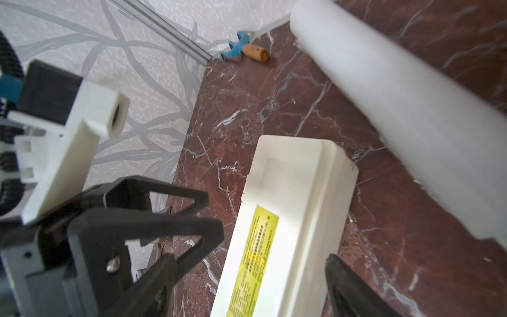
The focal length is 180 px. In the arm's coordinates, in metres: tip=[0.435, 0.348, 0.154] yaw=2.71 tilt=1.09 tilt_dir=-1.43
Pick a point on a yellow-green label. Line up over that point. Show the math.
Yellow-green label: at (263, 228)
Spot straight below the gripper: (314, 253)
Gap right in the picture ~ -0.039 m
Gap up in the picture ~ 0.017 m
Picture right, in the arm's axes = (cos(yaw), sin(yaw)) = (cos(2.71), sin(2.71)) = (-0.908, 0.418)
Picture up, in the arm's axes = (-sin(yaw), cos(yaw)) = (-0.418, -0.908)
Move = gap right * picture right + gap up * picture up = -0.039 * (-0.908, 0.418) + 0.017 * (-0.418, -0.908) = (0.028, -0.032) m
Target = tip + move = (0.435, 0.348) + (0.028, -0.032) = (0.463, 0.316) m
Length of the move = sqrt(0.028**2 + (-0.032)**2) = 0.043 m
Lined up before moving (within 0.02 m)? 0.043 >= 0.02, so no
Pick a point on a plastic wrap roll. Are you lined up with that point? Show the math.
Plastic wrap roll: at (439, 127)
Spot straight below the gripper: (314, 253)
Gap right in the picture ~ 0.092 m
Gap up in the picture ~ 0.078 m
Picture right, in the arm's axes = (cos(yaw), sin(yaw)) = (cos(2.71), sin(2.71)) = (-0.908, 0.418)
Picture up, in the arm's axes = (-sin(yaw), cos(yaw)) = (-0.418, -0.908)
Move = gap right * picture right + gap up * picture up = 0.092 * (-0.908, 0.418) + 0.078 * (-0.418, -0.908) = (-0.116, -0.032) m
Target = tip + move = (0.435, 0.348) + (-0.116, -0.032) = (0.319, 0.316) m
Length of the move = sqrt((-0.116)**2 + (-0.032)**2) = 0.120 m
Lined up (within 0.02 m)? 0.120 >= 0.02, so no
